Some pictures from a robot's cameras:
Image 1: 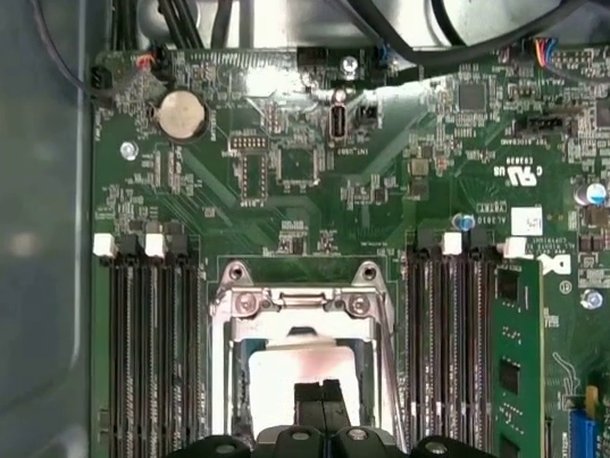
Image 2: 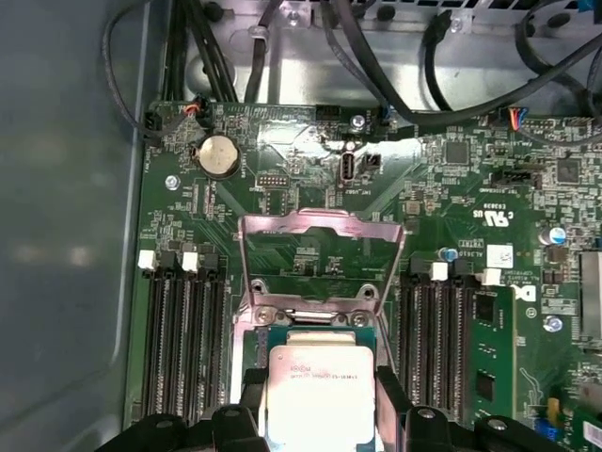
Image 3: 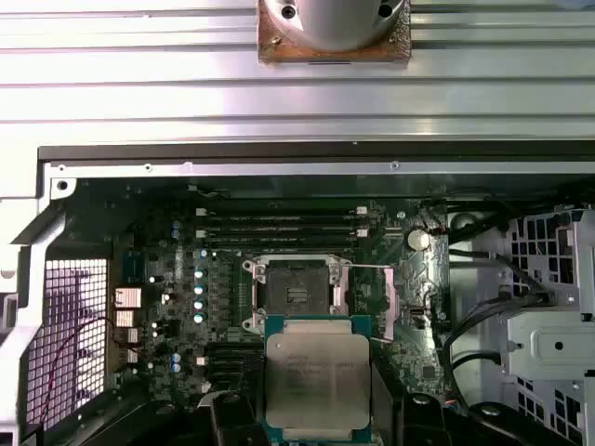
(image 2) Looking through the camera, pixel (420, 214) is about 19.0 cm away.
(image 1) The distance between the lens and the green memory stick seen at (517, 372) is 16.8 cm.
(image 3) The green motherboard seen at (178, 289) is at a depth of 34.9 cm.
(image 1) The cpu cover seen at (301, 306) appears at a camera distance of 18.5 cm.
